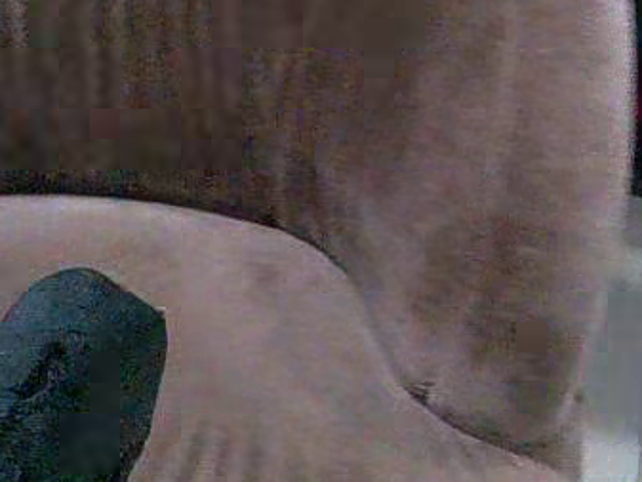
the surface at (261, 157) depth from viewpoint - 69.3 cm
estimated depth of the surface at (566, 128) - 42.0 cm
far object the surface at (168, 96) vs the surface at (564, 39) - the surface at (168, 96)
